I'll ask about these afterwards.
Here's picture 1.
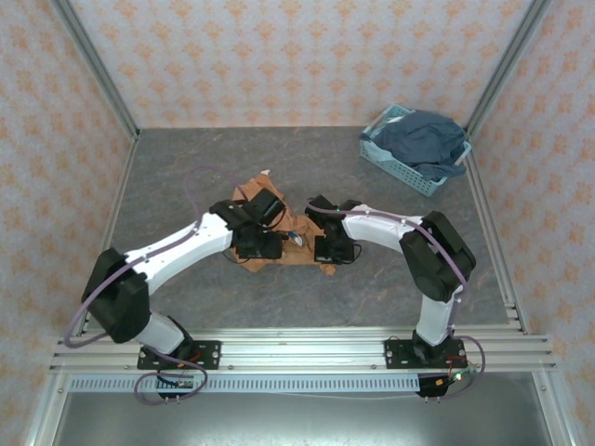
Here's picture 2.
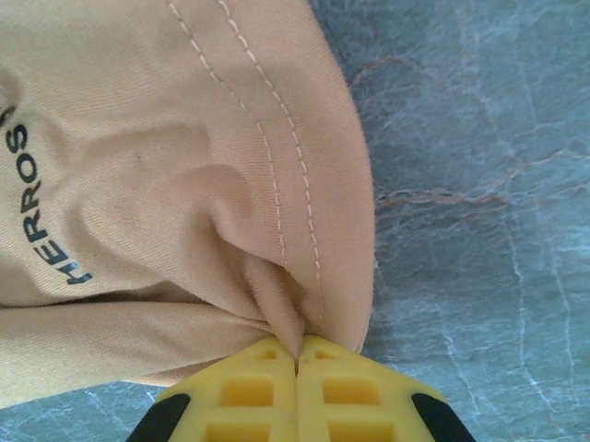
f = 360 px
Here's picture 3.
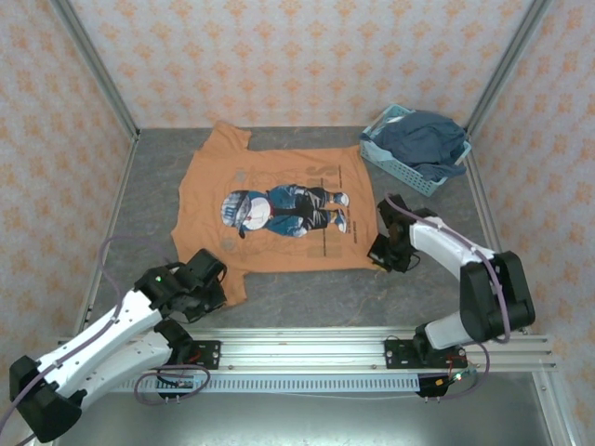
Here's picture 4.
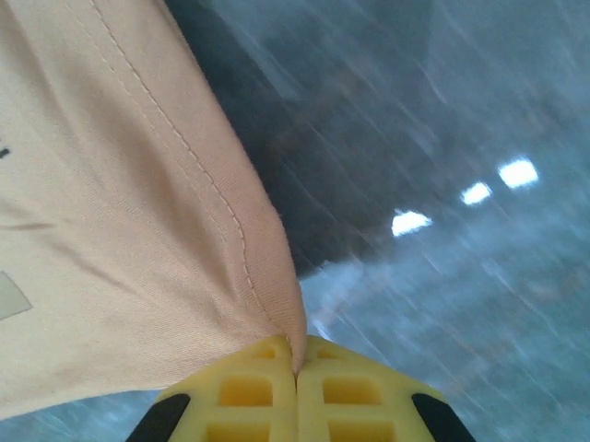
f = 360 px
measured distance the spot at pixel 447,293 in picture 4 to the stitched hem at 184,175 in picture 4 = 86 mm
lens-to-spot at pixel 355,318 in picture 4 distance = 120 mm
